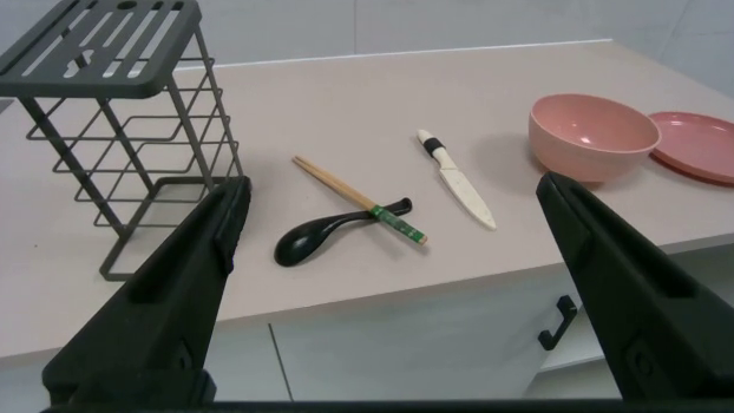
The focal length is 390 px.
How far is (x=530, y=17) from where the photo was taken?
33.08 inches

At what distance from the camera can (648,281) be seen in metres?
0.086

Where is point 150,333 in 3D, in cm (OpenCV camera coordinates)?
(-4.0, 2.4, 7.1)

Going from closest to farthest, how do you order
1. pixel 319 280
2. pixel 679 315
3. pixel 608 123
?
1. pixel 679 315
2. pixel 319 280
3. pixel 608 123

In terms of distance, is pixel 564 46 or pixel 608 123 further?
pixel 564 46

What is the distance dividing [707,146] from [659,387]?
0.668m

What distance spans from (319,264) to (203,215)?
28.5 centimetres

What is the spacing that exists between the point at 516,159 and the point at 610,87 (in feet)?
1.162

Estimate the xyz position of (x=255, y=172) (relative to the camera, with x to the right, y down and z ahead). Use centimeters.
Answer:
(-14.5, -4.4, 50.4)

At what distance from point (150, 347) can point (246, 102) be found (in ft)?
2.115

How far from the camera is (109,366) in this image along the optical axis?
6.5 cm

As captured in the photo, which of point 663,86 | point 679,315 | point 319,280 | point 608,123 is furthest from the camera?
point 663,86

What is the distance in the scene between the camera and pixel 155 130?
0.580m

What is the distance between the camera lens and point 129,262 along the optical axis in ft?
1.272

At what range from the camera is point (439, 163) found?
1.671ft

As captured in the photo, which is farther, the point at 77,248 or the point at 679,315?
the point at 77,248

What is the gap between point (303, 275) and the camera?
376 mm

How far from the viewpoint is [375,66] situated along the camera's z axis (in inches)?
30.63

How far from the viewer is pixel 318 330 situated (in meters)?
0.396

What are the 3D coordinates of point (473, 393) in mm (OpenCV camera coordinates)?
(176, 308, 628)

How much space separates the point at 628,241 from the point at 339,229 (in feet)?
1.123

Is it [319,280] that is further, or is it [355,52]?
[355,52]
